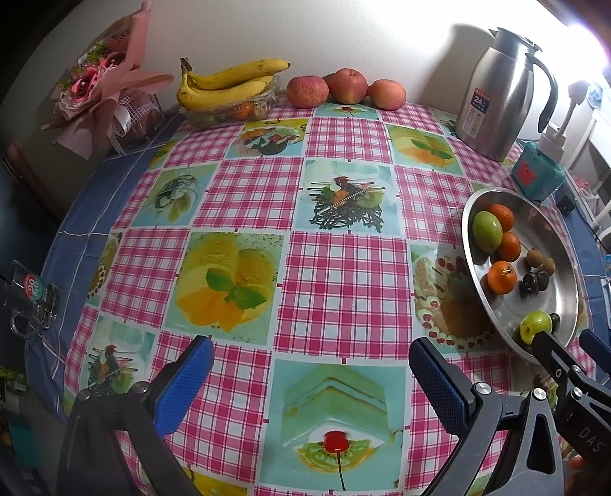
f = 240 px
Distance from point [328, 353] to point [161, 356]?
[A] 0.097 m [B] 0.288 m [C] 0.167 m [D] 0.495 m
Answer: [C] 0.167 m
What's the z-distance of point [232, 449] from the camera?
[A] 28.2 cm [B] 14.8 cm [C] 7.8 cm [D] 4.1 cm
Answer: [B] 14.8 cm
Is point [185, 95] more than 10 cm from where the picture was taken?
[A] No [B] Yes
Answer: [B] Yes
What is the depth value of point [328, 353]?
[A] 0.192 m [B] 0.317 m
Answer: [A] 0.192 m
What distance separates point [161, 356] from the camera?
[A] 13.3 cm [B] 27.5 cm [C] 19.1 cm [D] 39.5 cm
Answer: [C] 19.1 cm
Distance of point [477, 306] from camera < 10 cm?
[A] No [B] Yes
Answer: [A] No
